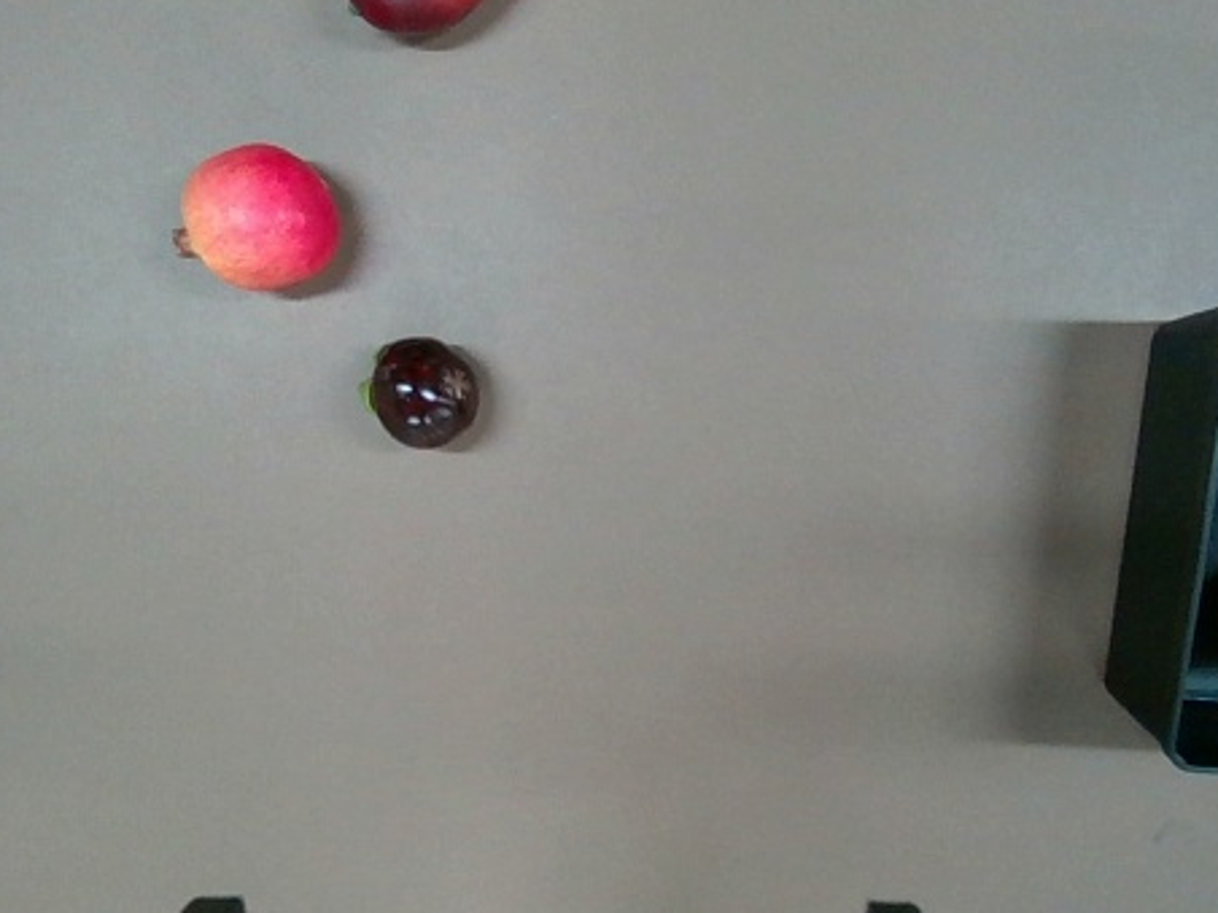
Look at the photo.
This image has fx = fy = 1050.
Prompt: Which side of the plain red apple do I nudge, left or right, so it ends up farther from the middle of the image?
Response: right

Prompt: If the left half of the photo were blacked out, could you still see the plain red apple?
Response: no

